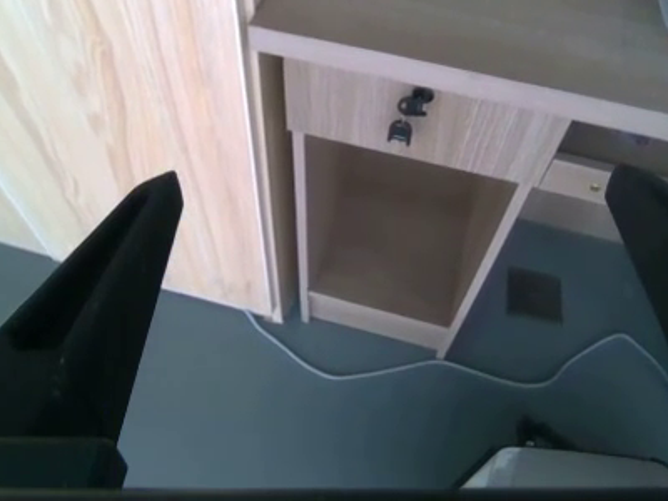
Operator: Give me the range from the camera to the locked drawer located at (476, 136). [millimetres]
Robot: approximately 552 mm
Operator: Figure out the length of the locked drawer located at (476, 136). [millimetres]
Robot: approximately 259 mm
